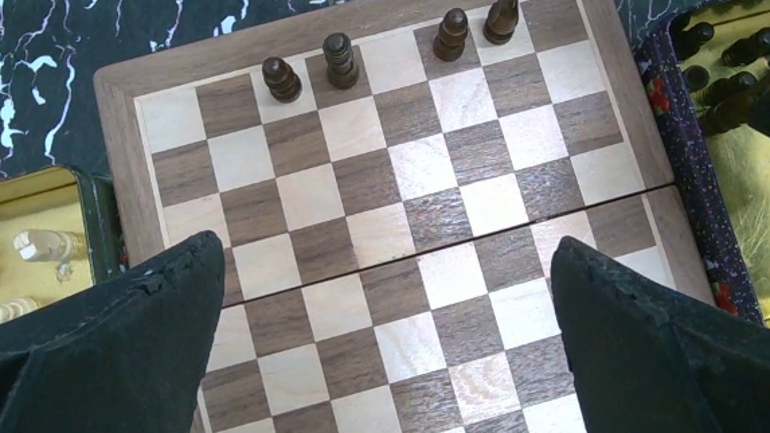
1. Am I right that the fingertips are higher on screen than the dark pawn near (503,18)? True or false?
false
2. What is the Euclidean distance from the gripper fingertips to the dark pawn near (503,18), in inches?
7 inches
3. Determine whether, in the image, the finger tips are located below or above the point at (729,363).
above
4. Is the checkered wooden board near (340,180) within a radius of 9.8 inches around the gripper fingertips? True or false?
true
